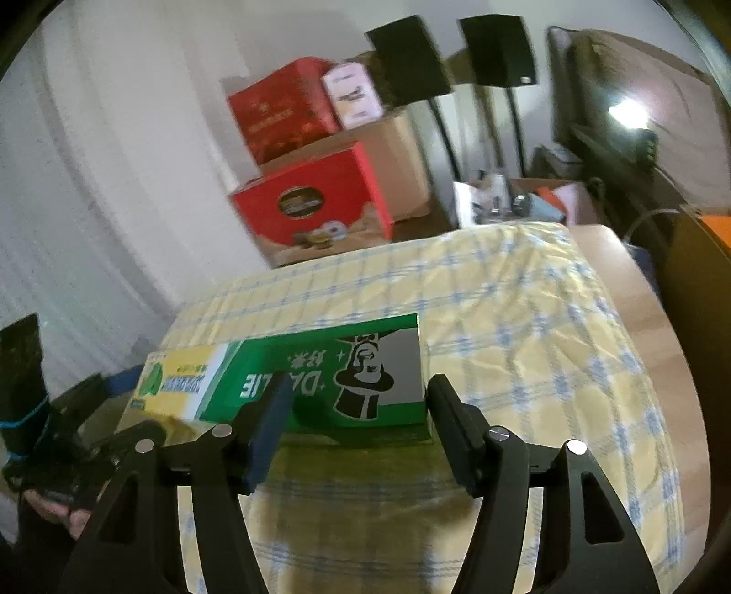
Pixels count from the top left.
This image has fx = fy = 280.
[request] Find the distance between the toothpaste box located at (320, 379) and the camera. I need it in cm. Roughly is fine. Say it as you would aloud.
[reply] twelve centimetres
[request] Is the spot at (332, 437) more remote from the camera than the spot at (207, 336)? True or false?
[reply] false
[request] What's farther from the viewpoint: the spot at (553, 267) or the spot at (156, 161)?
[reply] the spot at (156, 161)
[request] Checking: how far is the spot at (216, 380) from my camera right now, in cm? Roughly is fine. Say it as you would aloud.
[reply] fourteen centimetres
